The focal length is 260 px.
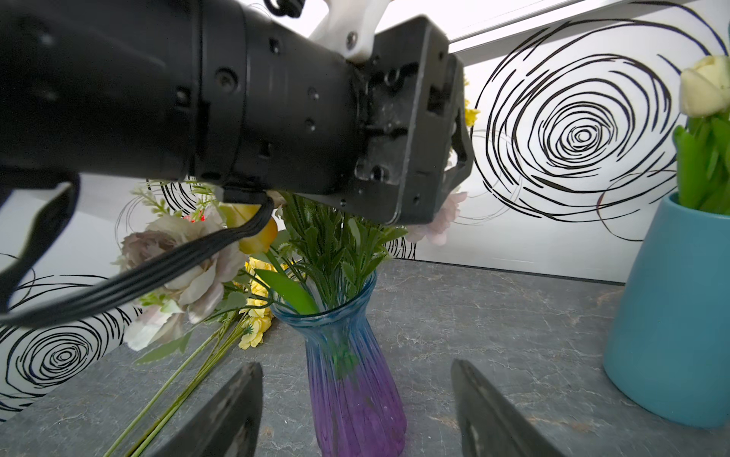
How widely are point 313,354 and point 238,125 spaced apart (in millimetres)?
209

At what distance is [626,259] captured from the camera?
45.5 cm

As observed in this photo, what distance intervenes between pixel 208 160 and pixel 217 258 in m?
0.088

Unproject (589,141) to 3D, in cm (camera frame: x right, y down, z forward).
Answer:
(38.8, -13.3, 42.5)

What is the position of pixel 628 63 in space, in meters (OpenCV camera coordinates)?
(0.394, -0.222, 0.369)

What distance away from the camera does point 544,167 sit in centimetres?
47.0

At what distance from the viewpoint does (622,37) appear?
1.189ft

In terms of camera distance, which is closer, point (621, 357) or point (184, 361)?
point (621, 357)

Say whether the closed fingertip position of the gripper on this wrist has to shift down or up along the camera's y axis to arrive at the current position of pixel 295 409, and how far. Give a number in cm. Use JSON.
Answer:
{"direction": "down", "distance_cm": 19.2}

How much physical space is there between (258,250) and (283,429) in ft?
0.956

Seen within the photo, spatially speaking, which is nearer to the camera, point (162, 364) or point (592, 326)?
point (592, 326)

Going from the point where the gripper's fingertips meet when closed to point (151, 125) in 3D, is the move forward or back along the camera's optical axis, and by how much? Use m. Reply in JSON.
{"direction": "back", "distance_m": 0.030}

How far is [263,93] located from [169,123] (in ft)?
0.085

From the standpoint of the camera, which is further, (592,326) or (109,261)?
(109,261)

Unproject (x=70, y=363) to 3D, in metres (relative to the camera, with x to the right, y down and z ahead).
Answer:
(-0.635, 0.281, 0.564)

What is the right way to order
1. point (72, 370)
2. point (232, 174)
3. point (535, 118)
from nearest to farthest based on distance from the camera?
point (232, 174) < point (535, 118) < point (72, 370)

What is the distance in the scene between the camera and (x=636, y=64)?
367 millimetres

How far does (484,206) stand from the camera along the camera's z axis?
21.66 inches

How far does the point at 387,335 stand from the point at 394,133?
0.417 meters

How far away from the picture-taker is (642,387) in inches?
10.87

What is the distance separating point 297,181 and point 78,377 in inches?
29.06

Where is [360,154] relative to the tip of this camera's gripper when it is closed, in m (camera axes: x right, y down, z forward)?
(0.001, -0.079, 0.010)

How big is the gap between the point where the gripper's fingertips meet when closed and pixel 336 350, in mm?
137

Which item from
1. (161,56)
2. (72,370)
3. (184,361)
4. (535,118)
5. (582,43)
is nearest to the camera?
(161,56)

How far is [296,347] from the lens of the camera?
0.470 m

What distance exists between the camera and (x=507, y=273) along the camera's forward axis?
52.9 centimetres

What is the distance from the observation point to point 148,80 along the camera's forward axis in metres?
0.061
